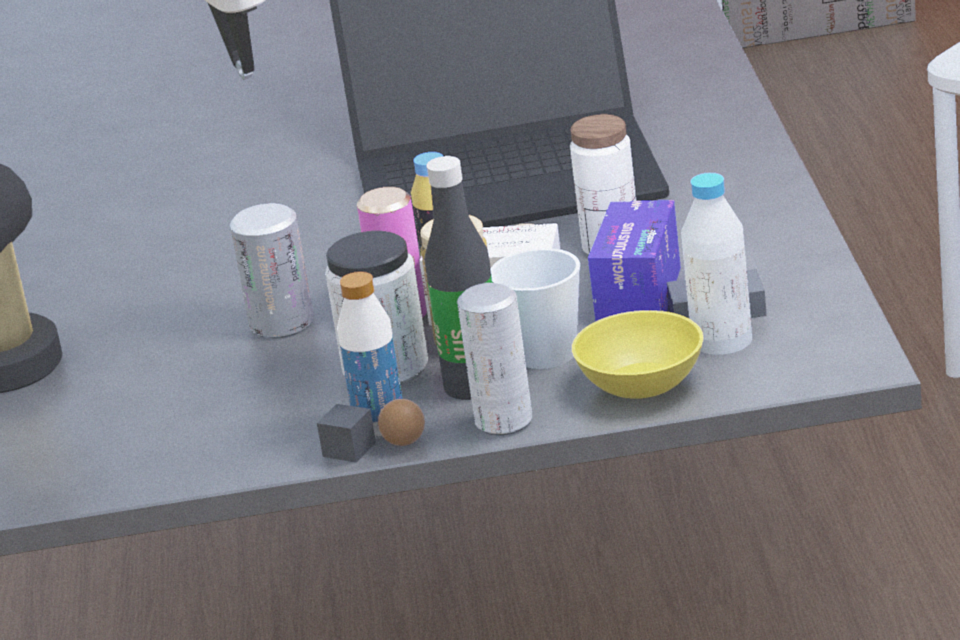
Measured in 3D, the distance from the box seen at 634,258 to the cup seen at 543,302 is 0.11 m.
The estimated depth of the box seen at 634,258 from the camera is 2.46 m.
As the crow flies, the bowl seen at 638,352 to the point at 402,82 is 0.61 m.
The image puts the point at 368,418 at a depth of 2.34 m.
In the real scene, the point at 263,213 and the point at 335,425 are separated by 0.31 m, point to point.
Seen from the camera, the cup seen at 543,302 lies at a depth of 2.40 m.
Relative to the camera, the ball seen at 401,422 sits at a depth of 2.32 m.
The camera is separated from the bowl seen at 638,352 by 2.42 m.
